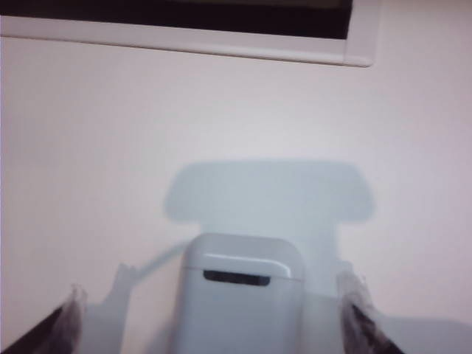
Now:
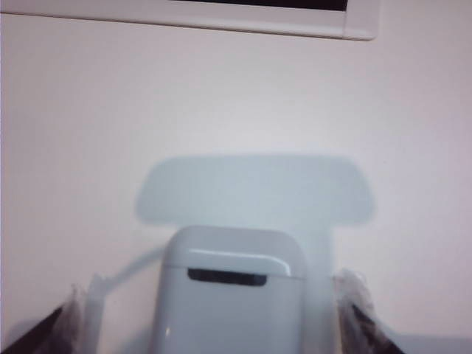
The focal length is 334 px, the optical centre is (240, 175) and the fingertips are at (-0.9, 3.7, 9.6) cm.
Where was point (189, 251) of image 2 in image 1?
[204, 255]
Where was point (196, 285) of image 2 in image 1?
[210, 284]
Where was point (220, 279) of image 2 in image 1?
[231, 279]
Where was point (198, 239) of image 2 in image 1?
[212, 245]
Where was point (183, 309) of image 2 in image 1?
[199, 305]
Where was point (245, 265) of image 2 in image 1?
[252, 268]
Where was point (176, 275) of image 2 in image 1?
[194, 276]
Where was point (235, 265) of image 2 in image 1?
[243, 267]
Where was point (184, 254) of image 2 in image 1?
[200, 258]
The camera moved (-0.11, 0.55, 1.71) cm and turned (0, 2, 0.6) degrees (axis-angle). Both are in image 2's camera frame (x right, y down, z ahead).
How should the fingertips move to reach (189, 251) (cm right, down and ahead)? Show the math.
Same point in image 1: (204, 255)
Lens distortion: small
Corrected for the turn = (204, 255) rotated by (0, -2, -0.6) degrees = (193, 256)
Disparity in y = 256 - 251 = 5 px, too small to triangulate
Depth by eye ≈ 9.7 cm
Right of the camera = (x - centre x) · depth / focal length = (189 - 240) · 9.7 / 334 = -1.5 cm
Down from the camera = (y - centre y) · depth / focal length = (251 - 175) · 9.7 / 334 = 2.2 cm
Offset = (right, down, depth) - fingertips = (-1.5, 2.2, 9.7) - (-0.9, 3.7, 9.6) = (-0.6, -1.5, 0.1) cm
Between the fingers? maybe
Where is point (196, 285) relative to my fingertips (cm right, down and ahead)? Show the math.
Same point in image 1: (210, 284)
Lens distortion: small
Corrected for the turn = (210, 284) rotated by (0, -2, -0.6) degrees = (199, 285)
Disparity in x = 199 - 196 = 3 px, too small to triangulate
Depth by eye ≈ 9.3 cm
Right of the camera = (x - centre x) · depth / focal length = (196 - 240) · 9.3 / 334 = -1.2 cm
Down from the camera = (y - centre y) · depth / focal length = (285 - 175) · 9.3 / 334 = 3.1 cm
Offset = (right, down, depth) - fingertips = (-1.2, 3.1, 9.3) - (-0.9, 3.7, 9.6) = (-0.3, -0.6, -0.3) cm
Between the fingers? yes
